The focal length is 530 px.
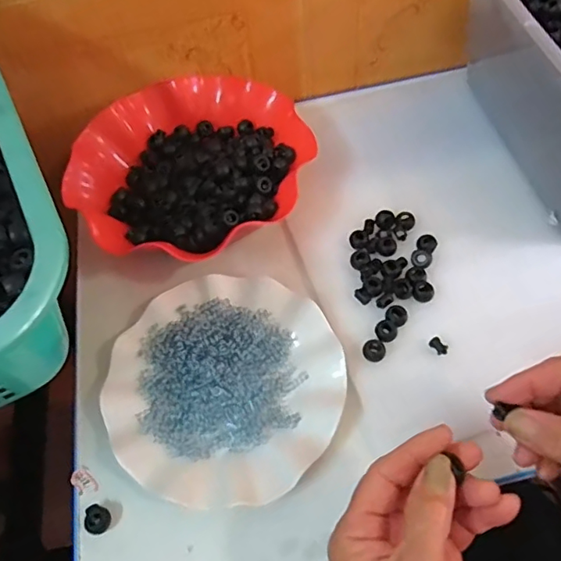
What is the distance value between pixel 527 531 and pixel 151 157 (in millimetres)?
486

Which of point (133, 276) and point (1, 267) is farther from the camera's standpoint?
point (133, 276)

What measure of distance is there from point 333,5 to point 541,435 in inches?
17.66

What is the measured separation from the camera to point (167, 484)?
0.371 meters

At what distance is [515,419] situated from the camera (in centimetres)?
29.4

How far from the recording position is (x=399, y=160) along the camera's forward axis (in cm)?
53.4

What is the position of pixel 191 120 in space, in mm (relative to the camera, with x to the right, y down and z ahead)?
(-95, -169, 555)

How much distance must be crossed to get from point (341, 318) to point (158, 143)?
275 millimetres

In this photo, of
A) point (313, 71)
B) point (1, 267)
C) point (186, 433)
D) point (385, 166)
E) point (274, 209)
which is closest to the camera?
point (1, 267)

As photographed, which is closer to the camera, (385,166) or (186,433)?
(186,433)

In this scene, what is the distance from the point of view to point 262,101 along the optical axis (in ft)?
1.782

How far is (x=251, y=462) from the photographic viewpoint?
37.6 cm

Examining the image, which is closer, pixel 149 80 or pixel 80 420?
pixel 80 420

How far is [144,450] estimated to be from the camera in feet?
1.273

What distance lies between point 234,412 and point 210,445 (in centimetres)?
2.9

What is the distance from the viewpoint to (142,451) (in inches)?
15.24

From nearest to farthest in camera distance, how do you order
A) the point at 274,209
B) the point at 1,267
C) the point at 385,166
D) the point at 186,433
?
1. the point at 1,267
2. the point at 186,433
3. the point at 274,209
4. the point at 385,166

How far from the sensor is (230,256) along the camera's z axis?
490 mm

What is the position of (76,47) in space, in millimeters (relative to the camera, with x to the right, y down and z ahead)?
(-198, -226, 510)

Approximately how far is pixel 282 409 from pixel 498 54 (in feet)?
1.257

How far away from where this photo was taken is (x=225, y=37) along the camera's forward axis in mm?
534

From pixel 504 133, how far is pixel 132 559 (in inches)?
19.56

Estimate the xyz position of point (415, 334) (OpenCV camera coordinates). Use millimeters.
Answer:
(108, 43, 421)
